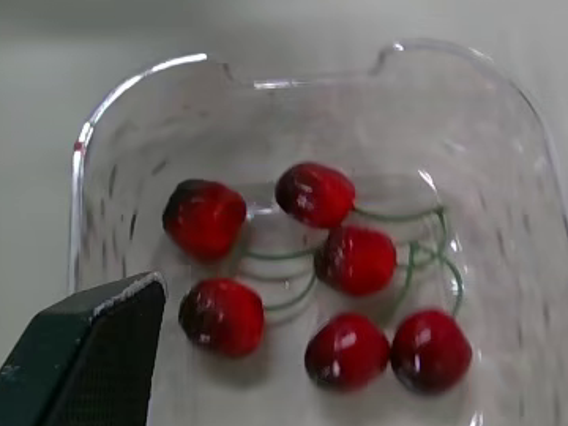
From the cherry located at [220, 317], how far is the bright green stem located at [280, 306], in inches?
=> Approximately 1.1 inches.
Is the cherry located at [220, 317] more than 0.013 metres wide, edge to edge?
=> yes
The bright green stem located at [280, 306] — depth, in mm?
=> About 249 millimetres from the camera.
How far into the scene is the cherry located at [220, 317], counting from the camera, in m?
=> Around 0.229 metres.
